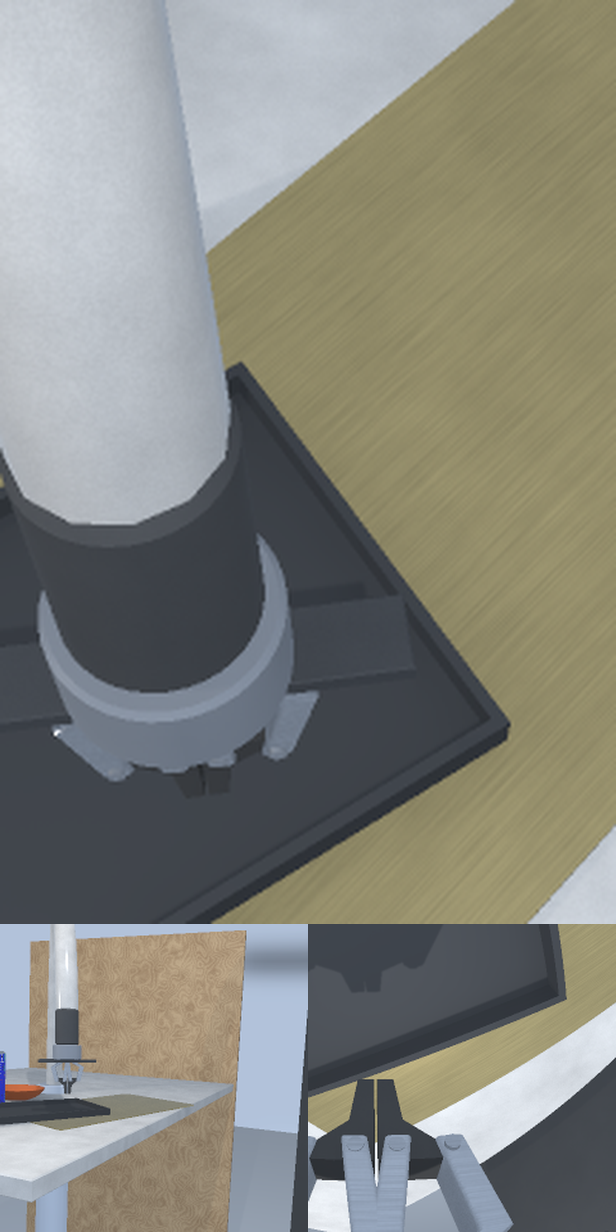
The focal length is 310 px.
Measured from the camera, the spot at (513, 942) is 12 cm away.
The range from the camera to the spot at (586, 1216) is 44 cm.
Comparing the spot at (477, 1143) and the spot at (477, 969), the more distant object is the spot at (477, 1143).
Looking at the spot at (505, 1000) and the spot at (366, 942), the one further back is the spot at (505, 1000).
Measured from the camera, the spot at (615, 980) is 16 cm away.
